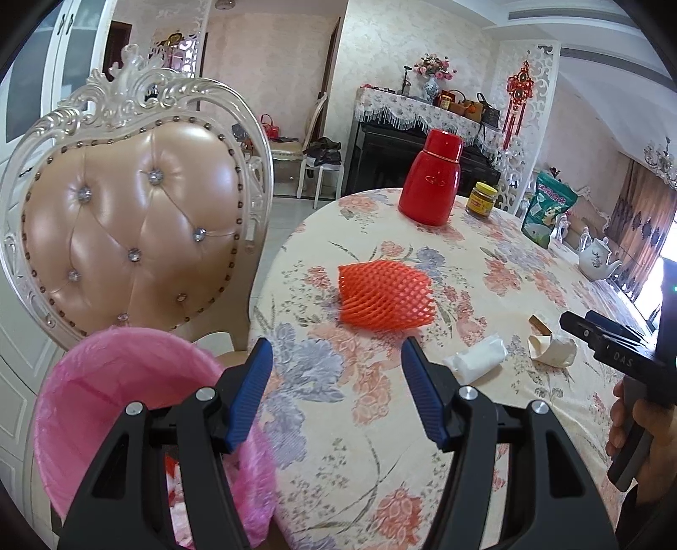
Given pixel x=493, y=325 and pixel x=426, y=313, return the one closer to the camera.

pixel x=426, y=313

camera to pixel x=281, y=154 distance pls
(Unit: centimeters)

237.2 cm

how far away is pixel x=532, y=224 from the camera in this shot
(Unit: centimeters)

71.9 cm

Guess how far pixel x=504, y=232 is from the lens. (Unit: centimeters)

71.5 cm

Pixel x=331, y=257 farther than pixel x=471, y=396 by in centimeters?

35.4 cm

